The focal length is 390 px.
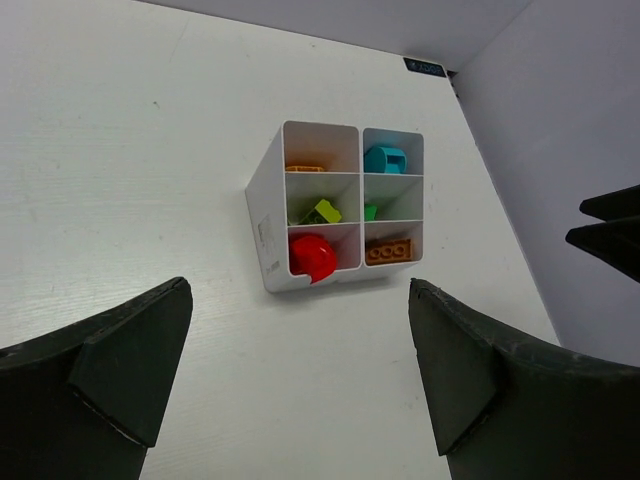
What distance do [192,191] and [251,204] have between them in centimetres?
7.1

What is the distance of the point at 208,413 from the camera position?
0.388 metres

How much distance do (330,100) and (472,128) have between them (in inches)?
14.76

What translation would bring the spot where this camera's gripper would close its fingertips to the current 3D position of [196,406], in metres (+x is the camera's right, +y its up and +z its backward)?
(-0.109, -0.144, -0.237)

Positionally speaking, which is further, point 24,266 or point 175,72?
point 175,72

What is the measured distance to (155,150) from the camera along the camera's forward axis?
1.520ft

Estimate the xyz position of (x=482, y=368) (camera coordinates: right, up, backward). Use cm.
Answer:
(3.7, -2.7, -8.4)

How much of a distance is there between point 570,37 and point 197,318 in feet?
2.462

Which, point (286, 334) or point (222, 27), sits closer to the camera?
point (286, 334)

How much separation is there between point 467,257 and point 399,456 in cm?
32.5

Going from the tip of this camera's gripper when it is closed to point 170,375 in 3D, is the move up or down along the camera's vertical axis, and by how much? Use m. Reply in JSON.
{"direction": "down", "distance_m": 0.027}

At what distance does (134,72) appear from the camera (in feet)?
1.600

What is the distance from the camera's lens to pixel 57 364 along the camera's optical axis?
0.236ft

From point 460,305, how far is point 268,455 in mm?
359

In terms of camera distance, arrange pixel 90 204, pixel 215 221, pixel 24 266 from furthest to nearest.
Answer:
pixel 215 221
pixel 90 204
pixel 24 266

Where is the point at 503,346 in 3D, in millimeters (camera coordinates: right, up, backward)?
(40, -22, -82)

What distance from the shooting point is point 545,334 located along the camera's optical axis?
0.653 m

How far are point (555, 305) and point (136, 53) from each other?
2.603 ft

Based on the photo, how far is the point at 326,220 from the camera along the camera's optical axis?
45.5 cm

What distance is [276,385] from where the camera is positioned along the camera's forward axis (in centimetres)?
42.8

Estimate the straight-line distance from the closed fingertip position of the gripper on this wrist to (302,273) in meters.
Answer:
0.268

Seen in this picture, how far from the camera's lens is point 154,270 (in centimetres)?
41.4

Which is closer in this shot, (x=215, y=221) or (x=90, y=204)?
(x=90, y=204)

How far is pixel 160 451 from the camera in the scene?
35.9 centimetres

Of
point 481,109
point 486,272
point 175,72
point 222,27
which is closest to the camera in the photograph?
point 175,72

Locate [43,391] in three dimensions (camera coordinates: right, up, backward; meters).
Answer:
(-0.047, -0.026, -0.068)

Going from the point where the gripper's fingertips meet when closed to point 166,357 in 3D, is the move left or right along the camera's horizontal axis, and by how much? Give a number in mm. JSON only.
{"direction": "left", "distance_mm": 41}
